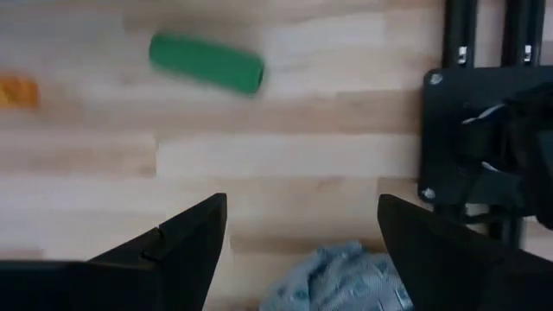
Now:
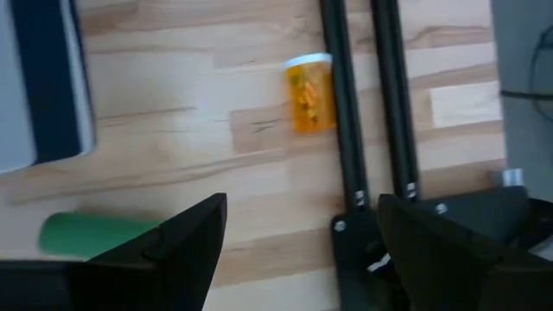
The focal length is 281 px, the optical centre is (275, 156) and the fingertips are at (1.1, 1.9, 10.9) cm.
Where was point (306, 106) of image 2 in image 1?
out of view
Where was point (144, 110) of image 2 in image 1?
out of view
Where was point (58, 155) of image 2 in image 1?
out of view
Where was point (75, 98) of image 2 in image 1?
out of view
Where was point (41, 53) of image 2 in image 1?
out of view
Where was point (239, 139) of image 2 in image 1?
out of view
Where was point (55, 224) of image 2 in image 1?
[160, 43]
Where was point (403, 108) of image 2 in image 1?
out of view
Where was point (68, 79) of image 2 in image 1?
out of view
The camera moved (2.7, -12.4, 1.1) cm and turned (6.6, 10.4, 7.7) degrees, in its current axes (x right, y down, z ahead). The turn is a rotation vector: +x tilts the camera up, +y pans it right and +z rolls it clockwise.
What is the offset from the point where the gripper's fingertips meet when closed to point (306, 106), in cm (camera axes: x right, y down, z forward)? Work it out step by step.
In image 1: out of view, so can't triangulate
Estimated depth: about 28.5 cm
Right of the camera = (x - centre x) * depth / focal length = (306 - 275) * 28.5 / 281 = 3.1 cm
Down from the camera = (y - centre y) * depth / focal length = (106 - 156) * 28.5 / 281 = -5.1 cm
From the fingertips = (right, down, depth) - fingertips = (3.1, -5.1, 28.5) - (1.1, 1.9, 10.9) = (2.0, -7.0, 17.6) cm
Would closing now pinch that exact spot? no
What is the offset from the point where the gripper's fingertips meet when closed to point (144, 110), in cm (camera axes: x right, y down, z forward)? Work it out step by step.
In image 1: out of view, so can't triangulate
Estimated depth: about 27.5 cm
Right of the camera: about -13.0 cm
Down from the camera: about -4.6 cm
From the fingertips = (right, down, depth) - fingertips = (-13.0, -4.6, 27.5) - (1.1, 1.9, 10.9) = (-14.1, -6.5, 16.6) cm
Would closing now pinch that exact spot? no
